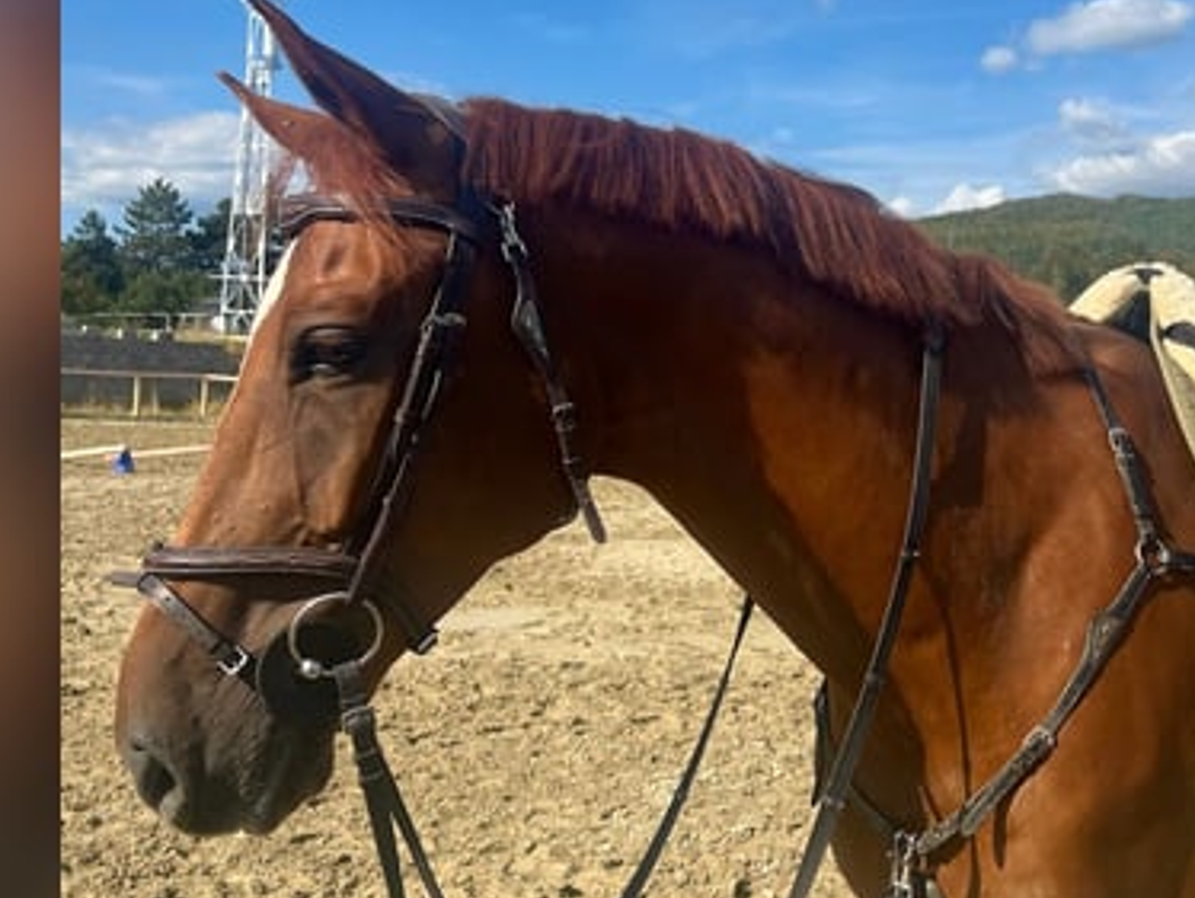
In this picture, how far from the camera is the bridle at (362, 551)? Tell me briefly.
Seen from the camera, the bridle at (362, 551) lies at a depth of 132.4 cm.
